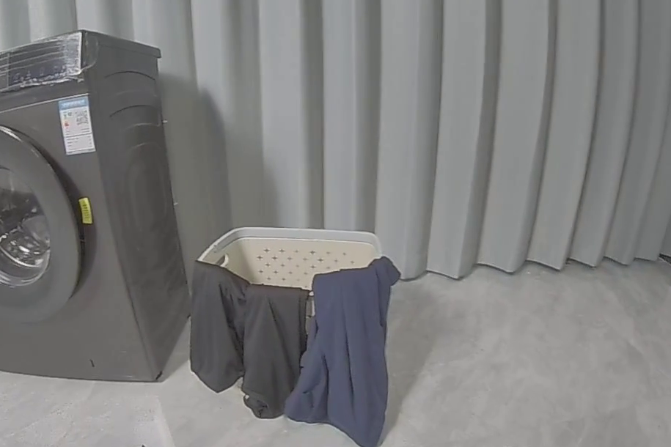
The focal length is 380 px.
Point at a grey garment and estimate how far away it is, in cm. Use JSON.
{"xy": [248, 330], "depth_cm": 73.3}
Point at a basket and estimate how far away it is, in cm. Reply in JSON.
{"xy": [272, 256], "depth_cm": 97.7}
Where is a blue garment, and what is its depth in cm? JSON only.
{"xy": [340, 389], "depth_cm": 69.3}
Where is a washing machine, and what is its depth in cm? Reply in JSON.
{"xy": [37, 146], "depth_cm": 66.0}
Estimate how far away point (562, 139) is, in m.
1.226
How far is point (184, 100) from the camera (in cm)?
112.7
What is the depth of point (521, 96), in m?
1.157
